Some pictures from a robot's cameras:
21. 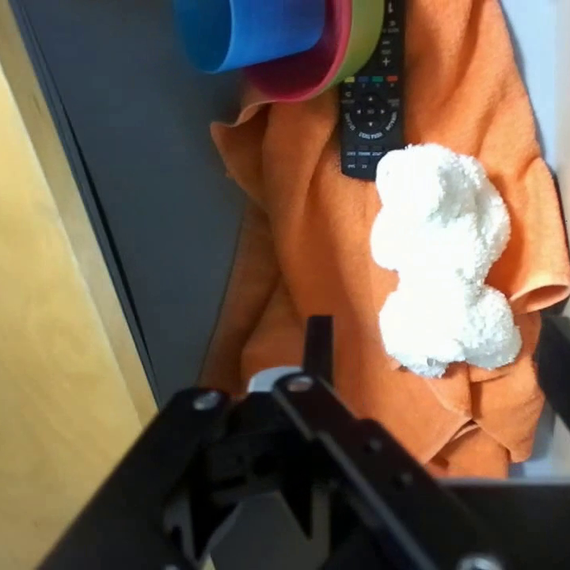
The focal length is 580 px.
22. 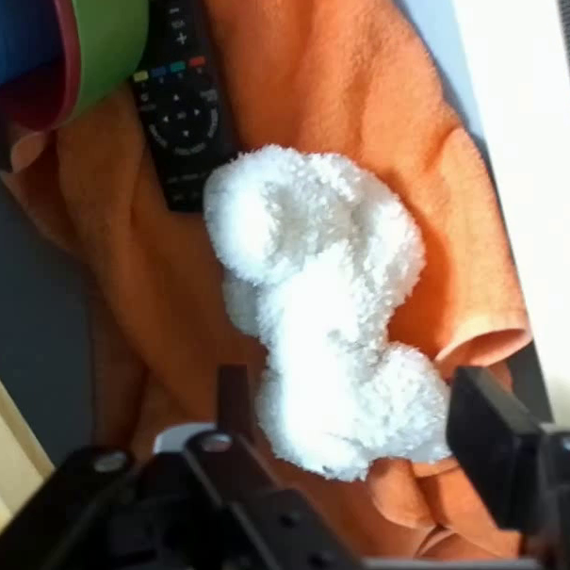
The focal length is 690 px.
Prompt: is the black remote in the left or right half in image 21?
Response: right

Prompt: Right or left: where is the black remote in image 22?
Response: left

